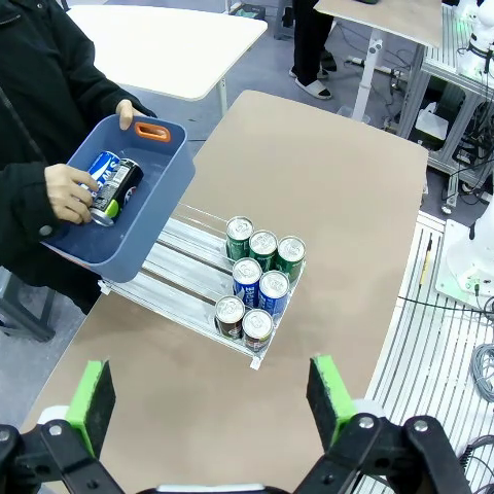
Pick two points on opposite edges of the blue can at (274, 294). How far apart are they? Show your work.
Real size ~ 4.7 cm
Edges: (260, 294), (288, 295)
Size in the image = sqrt((288 - 260)**2 + (295 - 294)**2) = 28 px
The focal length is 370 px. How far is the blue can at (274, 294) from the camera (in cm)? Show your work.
Depth = focal length * real size / size in the image = 370 * 4.7 / 28 = 62.1 cm
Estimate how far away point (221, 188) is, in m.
0.905
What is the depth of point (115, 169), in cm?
62.5
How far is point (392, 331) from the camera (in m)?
0.831
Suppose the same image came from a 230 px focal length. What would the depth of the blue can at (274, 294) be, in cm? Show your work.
Depth = focal length * real size / size in the image = 230 * 4.7 / 28 = 38.6 cm
